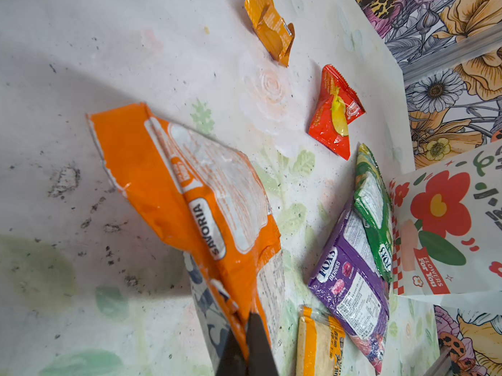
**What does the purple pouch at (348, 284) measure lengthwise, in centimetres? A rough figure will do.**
About 16 cm

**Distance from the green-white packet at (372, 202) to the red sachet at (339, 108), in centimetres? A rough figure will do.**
About 12 cm

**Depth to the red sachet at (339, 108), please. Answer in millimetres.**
About 309 mm

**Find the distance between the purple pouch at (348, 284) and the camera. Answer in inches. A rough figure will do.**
About 10 in

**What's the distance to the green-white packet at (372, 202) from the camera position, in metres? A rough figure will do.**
About 0.31 m

